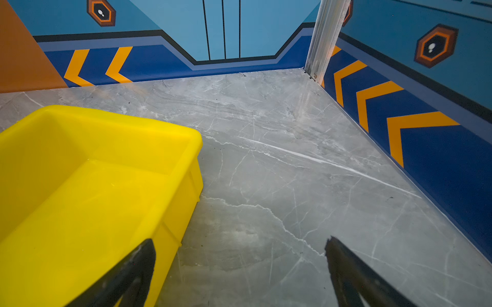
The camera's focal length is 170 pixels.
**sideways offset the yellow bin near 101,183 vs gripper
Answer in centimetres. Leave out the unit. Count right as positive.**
-16.1

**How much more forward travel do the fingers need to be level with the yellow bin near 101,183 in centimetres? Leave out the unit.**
10.4

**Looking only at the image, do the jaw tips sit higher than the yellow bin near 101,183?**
no

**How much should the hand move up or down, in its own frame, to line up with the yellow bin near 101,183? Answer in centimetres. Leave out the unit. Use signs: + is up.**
-3.8

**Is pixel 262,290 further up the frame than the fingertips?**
no

